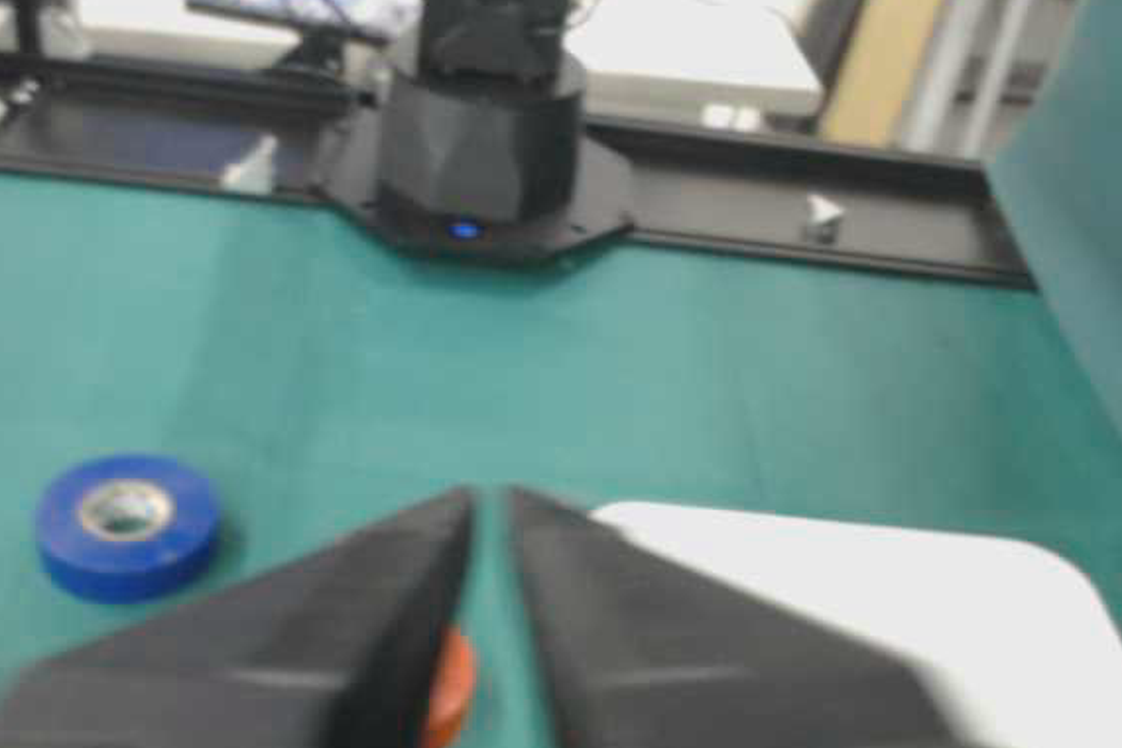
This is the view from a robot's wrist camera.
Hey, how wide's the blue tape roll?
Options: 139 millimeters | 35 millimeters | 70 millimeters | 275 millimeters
70 millimeters

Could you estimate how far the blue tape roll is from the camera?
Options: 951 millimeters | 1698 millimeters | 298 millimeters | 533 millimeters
533 millimeters

